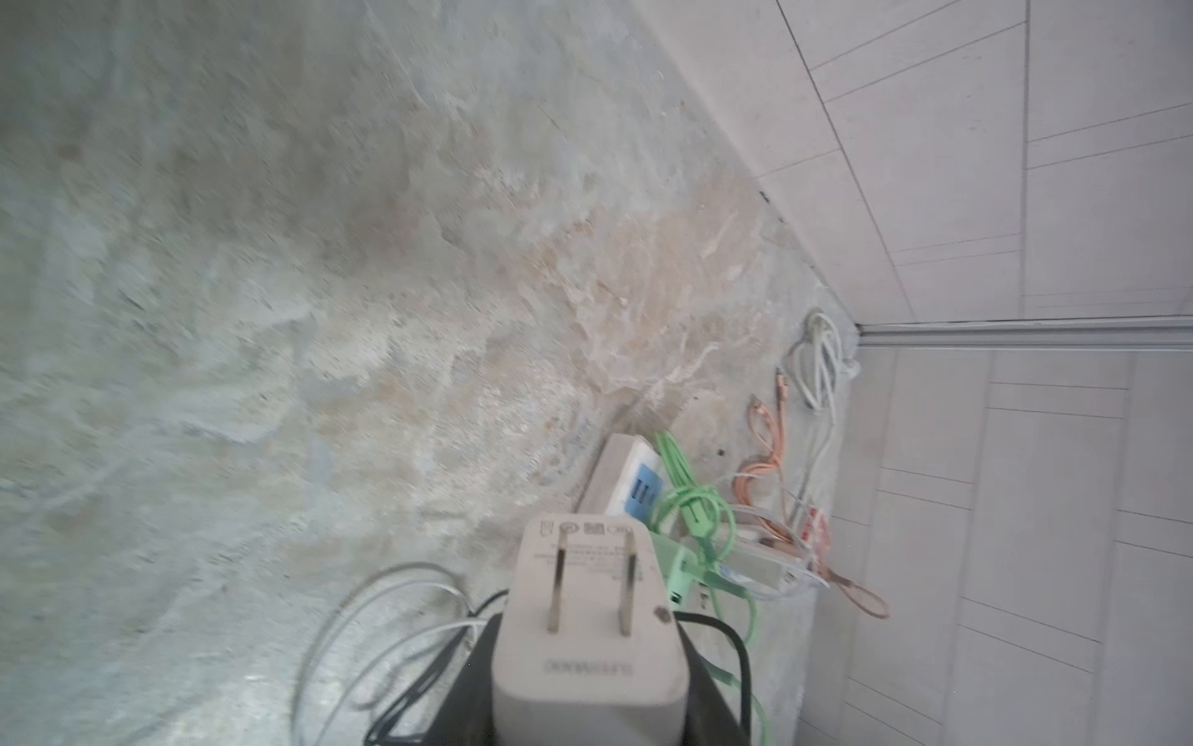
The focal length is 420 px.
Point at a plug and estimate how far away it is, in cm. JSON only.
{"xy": [590, 664], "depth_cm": 6.6}
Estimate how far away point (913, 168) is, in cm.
41.0
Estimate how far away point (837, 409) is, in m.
0.693
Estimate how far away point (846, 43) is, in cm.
31.5
